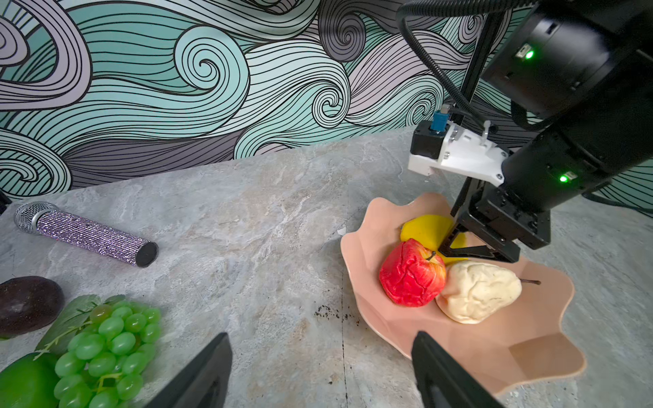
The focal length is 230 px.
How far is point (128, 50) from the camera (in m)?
0.41
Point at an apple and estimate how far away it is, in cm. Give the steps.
Pixel: (413, 271)
Endpoints: (392, 300), (432, 251)
Span in the image = √((432 - 392)² + (300 - 251)²) = 63 px
Physical span ≈ 7.3 cm
Depth = focal length × physical span / span in the image = 230 × 7.3 / 63 = 26.7 cm
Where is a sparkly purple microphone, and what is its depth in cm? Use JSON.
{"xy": [73, 227], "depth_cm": 33.9}
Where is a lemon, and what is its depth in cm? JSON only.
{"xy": [427, 228], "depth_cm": 30.7}
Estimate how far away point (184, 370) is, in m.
0.07
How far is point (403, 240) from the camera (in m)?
0.32
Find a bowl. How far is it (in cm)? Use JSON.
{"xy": [515, 349], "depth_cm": 23.1}
